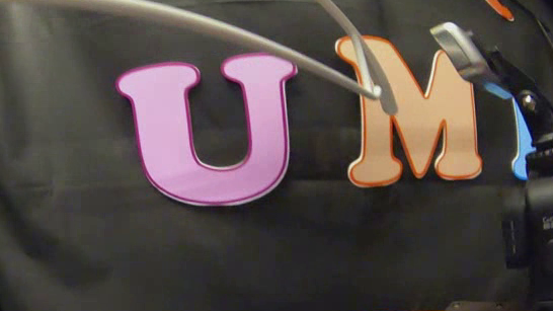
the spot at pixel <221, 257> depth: 51.3 cm
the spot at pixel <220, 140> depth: 53.9 cm
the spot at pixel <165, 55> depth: 54.0 cm
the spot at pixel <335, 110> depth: 55.4 cm
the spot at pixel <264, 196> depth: 53.1 cm
